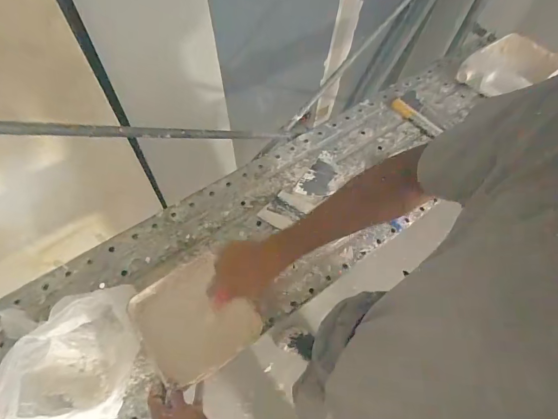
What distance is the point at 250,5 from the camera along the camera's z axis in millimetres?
1037

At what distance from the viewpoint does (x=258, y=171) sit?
0.889m

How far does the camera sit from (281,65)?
1316 mm

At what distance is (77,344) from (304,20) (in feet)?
3.772

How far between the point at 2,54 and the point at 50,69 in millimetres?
77

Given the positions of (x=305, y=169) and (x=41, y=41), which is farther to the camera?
(x=305, y=169)

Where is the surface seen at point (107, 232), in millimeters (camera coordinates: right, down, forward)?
(-534, 71, 1051)

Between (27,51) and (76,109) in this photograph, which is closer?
(27,51)

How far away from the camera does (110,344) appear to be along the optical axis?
2.089 ft

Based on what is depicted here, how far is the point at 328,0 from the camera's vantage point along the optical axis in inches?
44.99

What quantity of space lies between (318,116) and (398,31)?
47.1 cm

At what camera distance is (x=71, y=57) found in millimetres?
693

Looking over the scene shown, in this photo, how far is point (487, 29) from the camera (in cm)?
112.5

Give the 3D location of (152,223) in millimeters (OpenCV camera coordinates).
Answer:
(-303, 35, 808)

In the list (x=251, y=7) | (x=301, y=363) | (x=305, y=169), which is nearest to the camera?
(x=305, y=169)

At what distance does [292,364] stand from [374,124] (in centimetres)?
97.3

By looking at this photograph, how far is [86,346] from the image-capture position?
0.617m

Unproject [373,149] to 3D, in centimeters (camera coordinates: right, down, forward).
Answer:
(25.5, -16.1, 93.2)

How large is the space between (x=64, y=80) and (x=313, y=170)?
1.930ft

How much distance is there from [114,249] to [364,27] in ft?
3.844

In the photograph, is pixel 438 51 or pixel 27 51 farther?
pixel 438 51

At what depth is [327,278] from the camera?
0.760m

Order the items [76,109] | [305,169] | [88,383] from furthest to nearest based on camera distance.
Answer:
[305,169], [76,109], [88,383]
